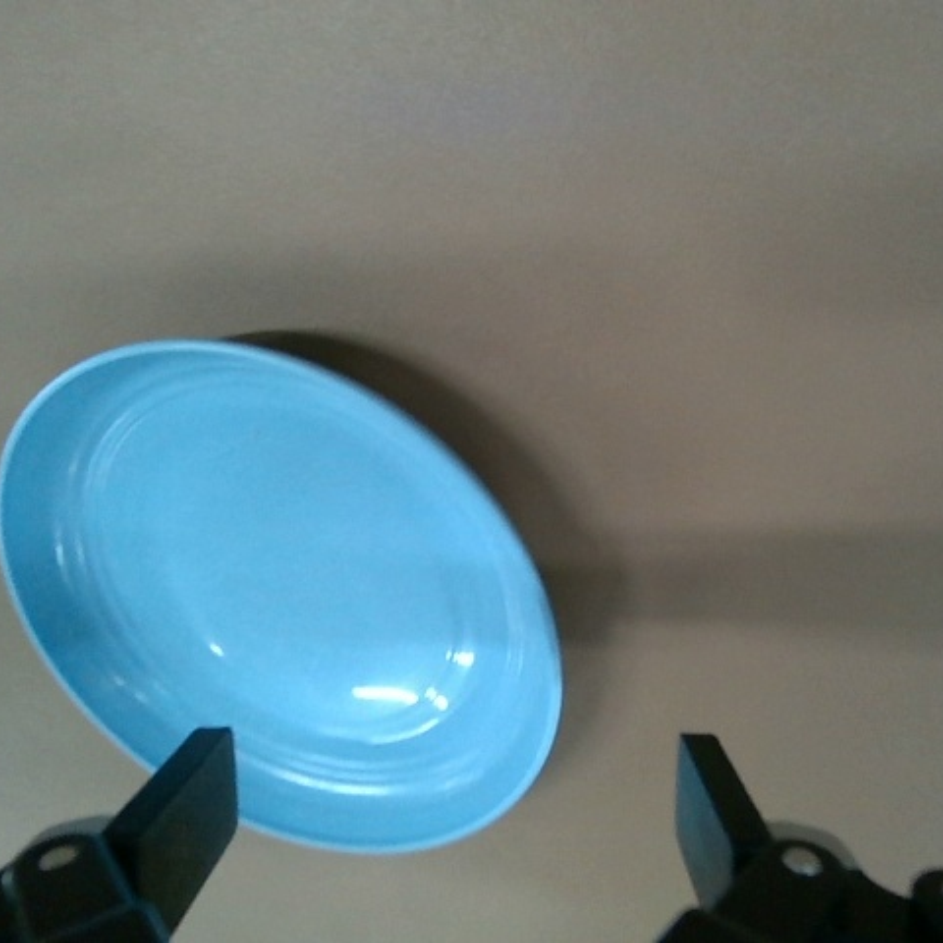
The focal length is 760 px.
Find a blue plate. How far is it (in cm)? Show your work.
Pixel: (276, 588)
Edge pixels: (6, 440), (551, 745)
Size in pixels = √((551 − 6)² + (745 − 440)²) = 625 px
Real size ≈ 19.5 cm
Depth = focal length × real size / size in pixels = 760 × 19.5 / 625 = 23.7 cm
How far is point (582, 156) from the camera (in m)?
0.182
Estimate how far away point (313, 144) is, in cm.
19.8
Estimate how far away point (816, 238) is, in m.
0.176
